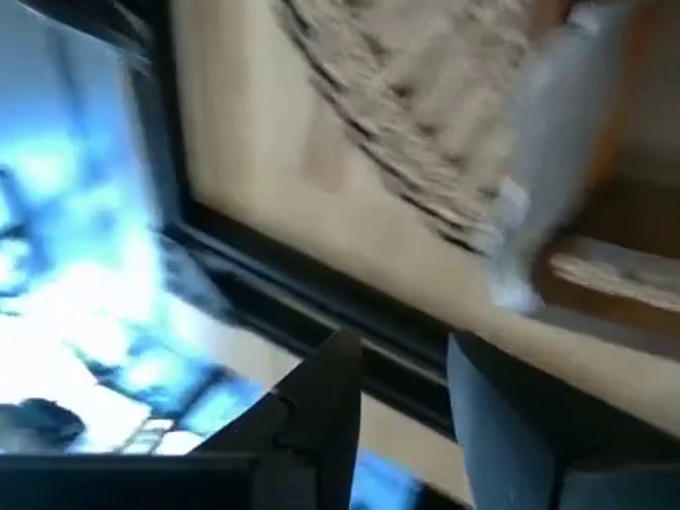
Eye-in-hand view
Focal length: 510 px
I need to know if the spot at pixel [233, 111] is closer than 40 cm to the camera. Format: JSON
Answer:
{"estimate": true}
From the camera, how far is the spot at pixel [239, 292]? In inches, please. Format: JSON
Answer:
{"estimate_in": 12.6}
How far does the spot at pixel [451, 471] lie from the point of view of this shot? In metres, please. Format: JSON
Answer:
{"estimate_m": 0.350}
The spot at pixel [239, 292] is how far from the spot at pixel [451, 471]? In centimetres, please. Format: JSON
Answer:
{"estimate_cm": 19.5}
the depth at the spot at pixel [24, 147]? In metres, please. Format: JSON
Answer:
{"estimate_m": 2.159}
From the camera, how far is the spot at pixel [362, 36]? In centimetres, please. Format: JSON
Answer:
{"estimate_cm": 18.7}
